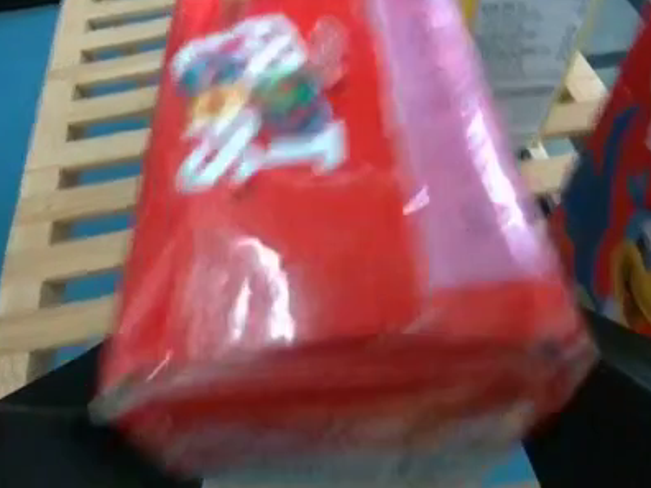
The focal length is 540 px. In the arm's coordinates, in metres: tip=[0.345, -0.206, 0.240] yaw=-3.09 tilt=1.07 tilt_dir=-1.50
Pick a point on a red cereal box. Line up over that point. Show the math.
Red cereal box: pixel (324, 193)
Spot straight below the gripper: (371, 295)
Gap right in the picture ≈ -0.008 m
Gap up in the picture ≈ -0.014 m, ignoring height (the point only appears above the landing spot because of the viewpoint)
Picture right, in the arm's axes = (cos(yaw), sin(yaw)) = (cos(-3.09), sin(-3.09)) = (-0.999, -0.052)
Picture up, in the arm's axes = (-sin(yaw), cos(yaw)) = (0.052, -0.999)
Move = gap right · picture right + gap up · picture up = -0.008 · (-0.999, -0.052) + (-0.014) · (0.052, -0.999) = (0.007, 0.014) m
New position = tip + move = (0.345, -0.206) + (0.007, 0.014) = (0.352, -0.192) m
Length of the move = √(0.007² + 0.014²) = 0.016 m
Lined up already (within 0.02 m)? 0.016 < 0.02, so yes
